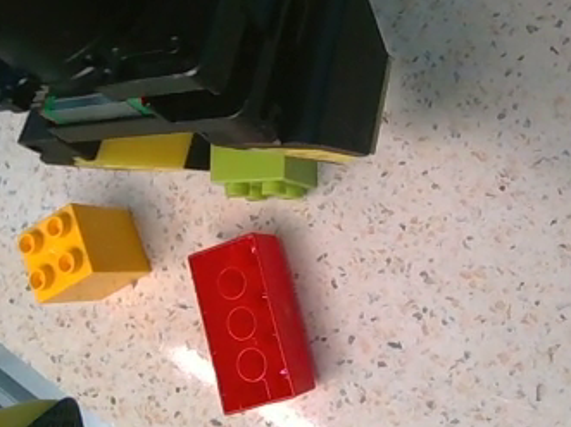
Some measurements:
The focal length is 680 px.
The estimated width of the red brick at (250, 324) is 37 mm.
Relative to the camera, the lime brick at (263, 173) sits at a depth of 253 mm.
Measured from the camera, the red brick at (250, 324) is 257 mm away.
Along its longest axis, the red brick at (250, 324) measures 64 mm.
